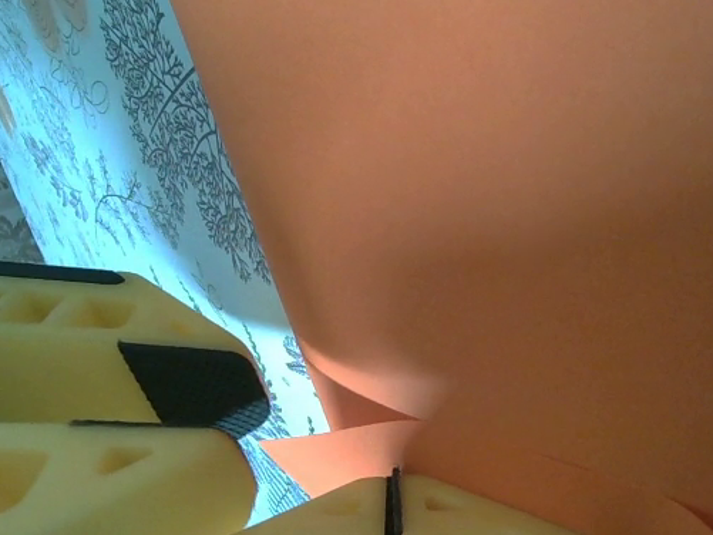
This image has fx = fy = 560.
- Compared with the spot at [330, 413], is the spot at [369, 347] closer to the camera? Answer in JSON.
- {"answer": true}
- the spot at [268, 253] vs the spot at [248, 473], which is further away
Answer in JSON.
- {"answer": "spot at [268, 253]"}
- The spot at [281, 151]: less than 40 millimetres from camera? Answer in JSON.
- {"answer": false}
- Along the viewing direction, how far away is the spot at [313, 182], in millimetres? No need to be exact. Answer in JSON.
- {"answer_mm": 82}
